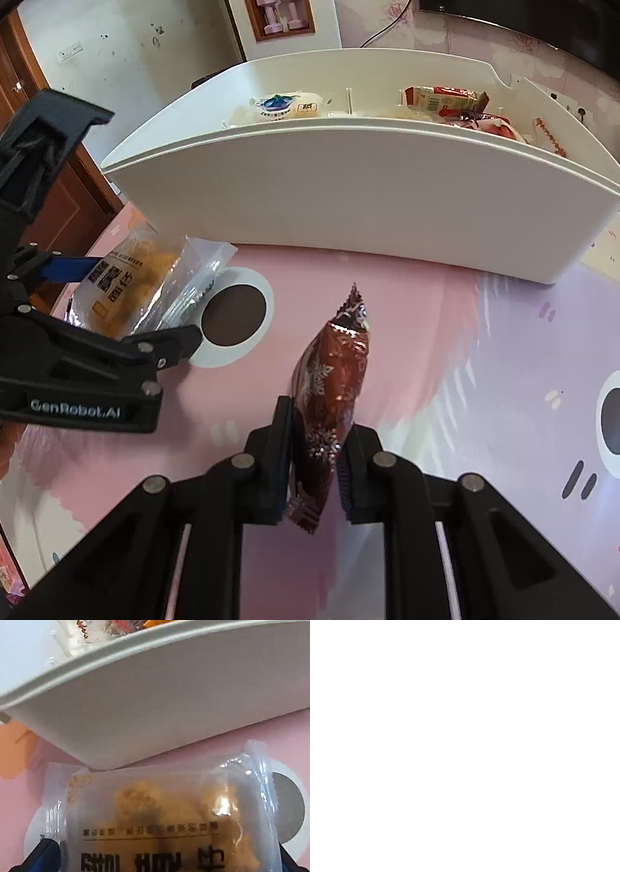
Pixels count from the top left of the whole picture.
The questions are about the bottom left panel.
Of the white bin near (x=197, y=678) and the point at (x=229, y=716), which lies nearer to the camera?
the white bin near (x=197, y=678)

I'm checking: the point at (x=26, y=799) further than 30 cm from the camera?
no

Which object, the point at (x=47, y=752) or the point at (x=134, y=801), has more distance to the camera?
the point at (x=47, y=752)

